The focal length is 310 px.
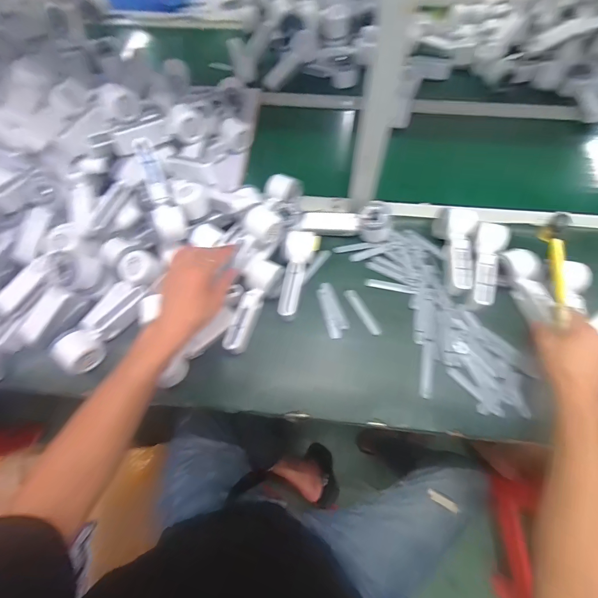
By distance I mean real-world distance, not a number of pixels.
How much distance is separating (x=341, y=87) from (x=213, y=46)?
59.5 cm

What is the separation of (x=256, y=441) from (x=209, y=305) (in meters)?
0.487

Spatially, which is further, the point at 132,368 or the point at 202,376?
the point at 202,376

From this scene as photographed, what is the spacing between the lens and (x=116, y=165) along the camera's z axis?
56.3 centimetres

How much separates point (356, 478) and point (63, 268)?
1019mm

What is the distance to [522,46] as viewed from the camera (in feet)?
2.579

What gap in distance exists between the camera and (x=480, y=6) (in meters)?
0.870

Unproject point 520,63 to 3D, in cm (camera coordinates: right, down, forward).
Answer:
(56.7, -60.2, 80.4)

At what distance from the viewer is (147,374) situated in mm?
393

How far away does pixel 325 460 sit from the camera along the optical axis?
0.975 m

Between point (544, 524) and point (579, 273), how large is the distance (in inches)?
14.95

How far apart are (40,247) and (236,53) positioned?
672 millimetres

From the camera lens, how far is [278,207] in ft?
1.932

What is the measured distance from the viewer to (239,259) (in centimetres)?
54.3

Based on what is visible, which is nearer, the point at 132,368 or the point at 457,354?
the point at 132,368

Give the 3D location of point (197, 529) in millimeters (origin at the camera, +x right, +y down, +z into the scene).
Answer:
(-157, 358, 486)

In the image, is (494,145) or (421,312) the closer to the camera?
(421,312)

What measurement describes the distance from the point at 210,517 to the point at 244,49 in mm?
1043

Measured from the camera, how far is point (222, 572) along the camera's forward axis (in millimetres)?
486

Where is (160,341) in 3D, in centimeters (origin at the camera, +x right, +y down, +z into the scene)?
(-17.8, 5.5, 40.3)

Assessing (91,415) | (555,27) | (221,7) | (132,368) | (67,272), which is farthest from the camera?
(221,7)

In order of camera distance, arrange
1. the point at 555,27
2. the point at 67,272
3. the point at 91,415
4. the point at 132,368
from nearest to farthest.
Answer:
the point at 91,415 < the point at 132,368 < the point at 67,272 < the point at 555,27

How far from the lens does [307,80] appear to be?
812 millimetres
